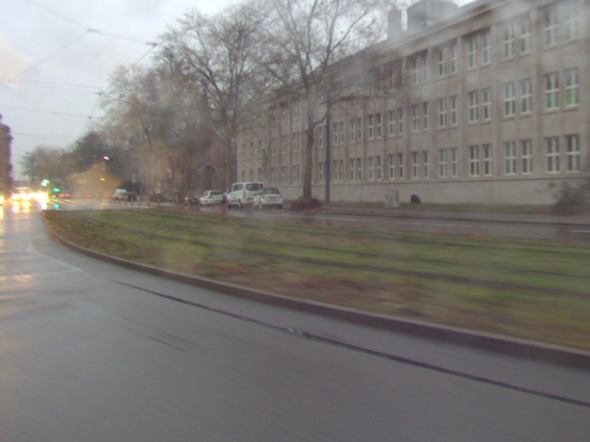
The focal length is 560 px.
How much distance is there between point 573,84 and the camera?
2770cm

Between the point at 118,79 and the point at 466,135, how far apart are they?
60002 millimetres

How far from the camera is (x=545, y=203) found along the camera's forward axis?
29.3m

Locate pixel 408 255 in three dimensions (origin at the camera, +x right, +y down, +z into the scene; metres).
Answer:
(2.18, 0.66, 10.67)

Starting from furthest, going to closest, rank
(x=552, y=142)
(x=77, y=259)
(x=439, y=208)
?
(x=439, y=208) > (x=552, y=142) > (x=77, y=259)

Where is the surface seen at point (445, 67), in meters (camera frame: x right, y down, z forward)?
(10.42, -10.39, 37.25)

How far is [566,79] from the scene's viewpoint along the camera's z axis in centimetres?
2823

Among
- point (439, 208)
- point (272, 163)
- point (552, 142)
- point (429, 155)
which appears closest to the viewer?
point (552, 142)

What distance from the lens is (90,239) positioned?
16.1m

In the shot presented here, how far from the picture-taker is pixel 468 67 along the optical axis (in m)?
35.4

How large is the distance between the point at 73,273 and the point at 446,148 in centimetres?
3106

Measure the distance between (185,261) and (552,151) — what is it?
3098 cm

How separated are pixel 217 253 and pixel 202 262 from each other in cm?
100

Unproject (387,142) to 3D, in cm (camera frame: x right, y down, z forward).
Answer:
(751, -617, 4469)

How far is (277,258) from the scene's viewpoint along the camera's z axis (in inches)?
422

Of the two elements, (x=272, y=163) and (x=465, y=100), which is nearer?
(x=465, y=100)

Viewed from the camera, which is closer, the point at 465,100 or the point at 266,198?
the point at 465,100

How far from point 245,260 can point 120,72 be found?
7865cm

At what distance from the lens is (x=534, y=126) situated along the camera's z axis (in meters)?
29.8

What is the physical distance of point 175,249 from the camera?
13208mm

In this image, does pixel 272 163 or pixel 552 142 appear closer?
pixel 552 142

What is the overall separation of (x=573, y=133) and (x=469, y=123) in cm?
867

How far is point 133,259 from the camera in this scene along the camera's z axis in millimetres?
11535
